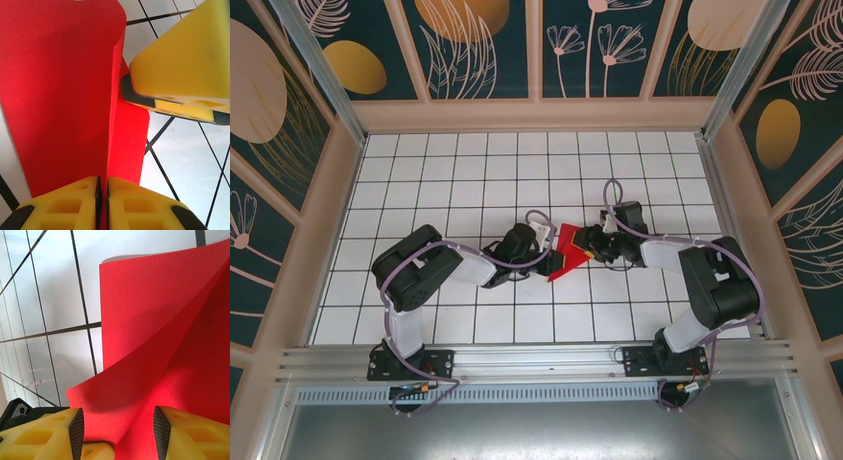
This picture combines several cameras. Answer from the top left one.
The gripper's vertical error to the paper @ [58, 96], expressed in its own frame, is 3 cm up.
The paper @ [58, 96] is at a depth of 11 cm.
